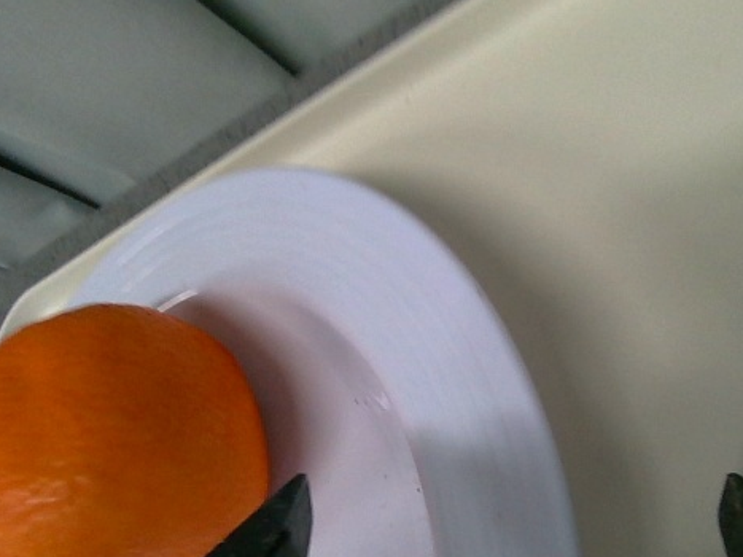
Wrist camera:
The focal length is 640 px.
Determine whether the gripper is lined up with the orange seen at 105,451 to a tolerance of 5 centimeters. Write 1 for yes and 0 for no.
0

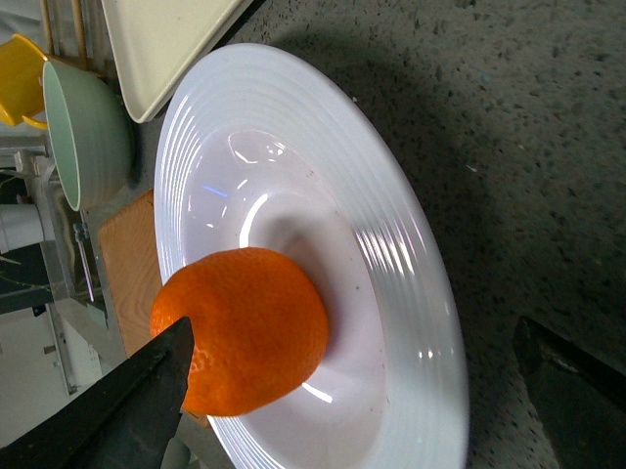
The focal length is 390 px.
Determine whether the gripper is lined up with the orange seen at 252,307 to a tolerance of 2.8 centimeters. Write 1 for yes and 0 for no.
0

